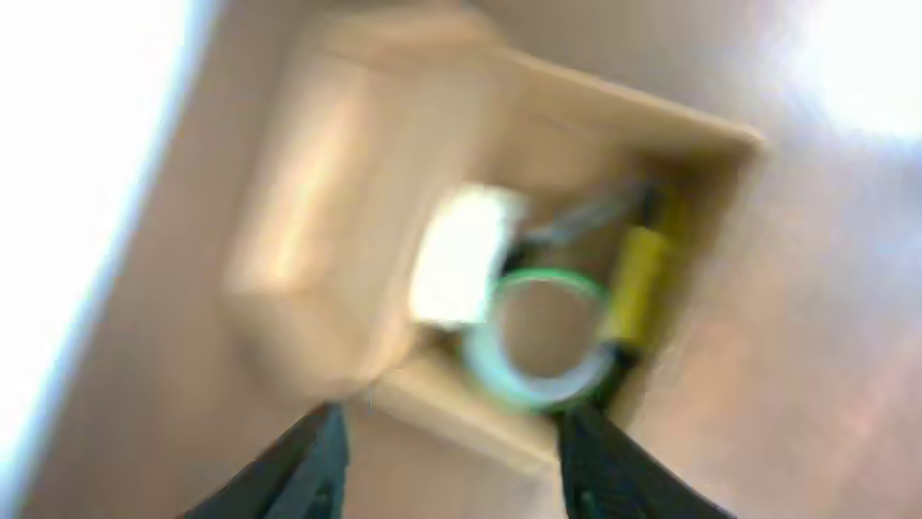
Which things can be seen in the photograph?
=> In view are an open cardboard box, a pale green ring-shaped object, a white object, a yellow and black elongated object, a greyish object, and two gripper fingers on a brown surface.
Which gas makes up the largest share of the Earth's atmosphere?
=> Nitrogen.
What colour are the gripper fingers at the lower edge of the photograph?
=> The gripper fingers are black.
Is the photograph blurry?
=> Yes, it is.
With a tolerance of 4 cm, is the gripper pointed at the spot near [464, 257]? True or false?
=> False
Operator question: is the box near [362, 216] on the right of the gripper? True or false?
=> False
